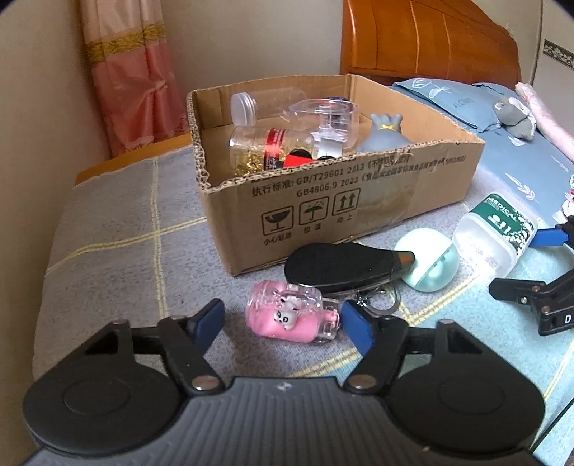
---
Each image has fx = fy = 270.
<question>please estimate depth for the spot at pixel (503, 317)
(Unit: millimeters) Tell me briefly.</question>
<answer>151 millimetres from the camera.</answer>
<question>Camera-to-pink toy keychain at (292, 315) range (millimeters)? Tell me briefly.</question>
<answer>Maybe 142 millimetres.</answer>
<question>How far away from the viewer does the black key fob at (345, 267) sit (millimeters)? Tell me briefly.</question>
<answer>Its depth is about 166 millimetres.</answer>
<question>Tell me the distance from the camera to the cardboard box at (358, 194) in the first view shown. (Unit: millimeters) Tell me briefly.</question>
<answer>It's about 170 millimetres away.</answer>
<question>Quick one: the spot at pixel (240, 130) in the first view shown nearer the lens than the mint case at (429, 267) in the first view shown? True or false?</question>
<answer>false</answer>
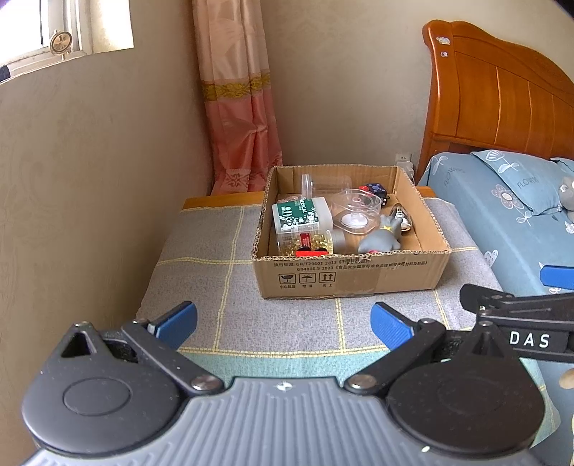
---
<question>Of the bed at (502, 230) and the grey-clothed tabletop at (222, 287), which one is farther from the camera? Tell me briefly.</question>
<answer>The bed, it's more distant.</answer>
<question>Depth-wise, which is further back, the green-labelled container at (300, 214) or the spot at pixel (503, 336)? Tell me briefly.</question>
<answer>That would be the green-labelled container at (300, 214).</answer>
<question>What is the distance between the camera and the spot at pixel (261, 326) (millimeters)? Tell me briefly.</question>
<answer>It's 320 millimetres away.</answer>
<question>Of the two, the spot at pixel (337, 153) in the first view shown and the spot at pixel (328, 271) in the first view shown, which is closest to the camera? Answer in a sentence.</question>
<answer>The spot at pixel (328, 271) in the first view shown is closest.</answer>
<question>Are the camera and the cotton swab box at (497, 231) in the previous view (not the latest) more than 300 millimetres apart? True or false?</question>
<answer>false</answer>
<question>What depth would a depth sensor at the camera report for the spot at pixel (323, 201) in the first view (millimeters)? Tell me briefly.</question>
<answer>I'd say 162 millimetres.</answer>
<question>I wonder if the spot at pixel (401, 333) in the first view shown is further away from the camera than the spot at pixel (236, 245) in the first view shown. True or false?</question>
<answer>false</answer>
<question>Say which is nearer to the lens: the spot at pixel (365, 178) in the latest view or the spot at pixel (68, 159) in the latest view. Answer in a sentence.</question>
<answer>I'd say the spot at pixel (68, 159) in the latest view.</answer>
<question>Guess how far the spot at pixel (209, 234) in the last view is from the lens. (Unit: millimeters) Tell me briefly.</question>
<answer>455 millimetres.</answer>
